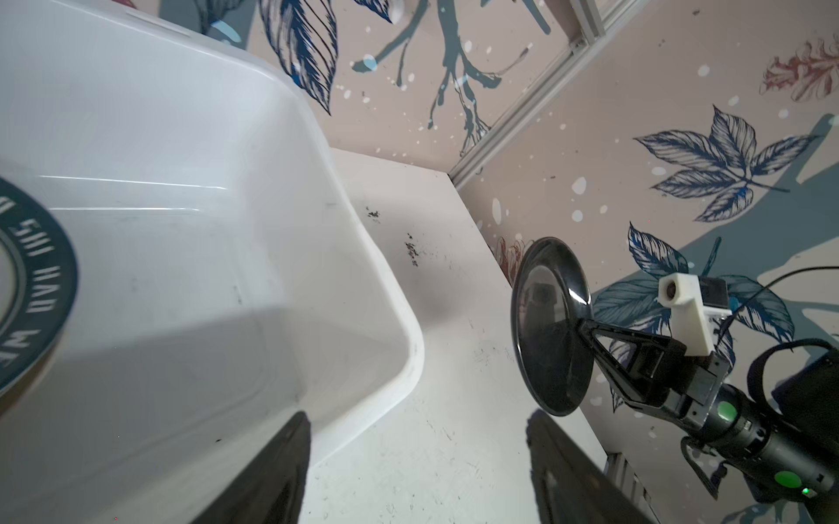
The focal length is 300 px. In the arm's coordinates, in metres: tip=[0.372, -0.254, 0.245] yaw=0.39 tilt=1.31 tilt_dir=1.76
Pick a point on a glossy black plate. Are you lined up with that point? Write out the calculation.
Glossy black plate: pixel (552, 326)
Going straight down, the gripper lands at: (229, 509)
Offset right in the image ~ 0.201 m
Offset up in the image ~ 0.128 m
Image right, in the arm's axes = (cos(yaw), sin(yaw)) = (cos(0.39), sin(0.39)) = (0.925, 0.380)
Image up, in the arm's axes = (-sin(yaw), cos(yaw)) = (-0.380, 0.925)
Move = offset right * image right + offset up * image up = 0.201 * (0.925, 0.380) + 0.128 * (-0.380, 0.925) = (0.137, 0.195) m
New position = tip + move = (0.372, -0.254) + (0.137, 0.195) = (0.509, -0.059) m
Distance to move = sqrt(0.137**2 + 0.195**2) = 0.238 m
Lined up (within 0.02 m)? 0.238 >= 0.02, so no
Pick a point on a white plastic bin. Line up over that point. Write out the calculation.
White plastic bin: pixel (190, 150)
Going straight down, the gripper lands at: (229, 509)
Offset right in the image ~ -0.155 m
Offset up in the image ~ 0.253 m
Image right, in the arm's axes = (cos(yaw), sin(yaw)) = (cos(0.39), sin(0.39)) = (0.925, 0.380)
Image up, in the arm's axes = (-sin(yaw), cos(yaw)) = (-0.380, 0.925)
Move = offset right * image right + offset up * image up = -0.155 * (0.925, 0.380) + 0.253 * (-0.380, 0.925) = (-0.240, 0.175) m
New position = tip + move = (0.372, -0.254) + (-0.240, 0.175) = (0.132, -0.079) m
Distance to move = sqrt((-0.240)**2 + 0.175**2) = 0.297 m
Lined up to begin with (within 0.02 m)? 0.297 >= 0.02, so no
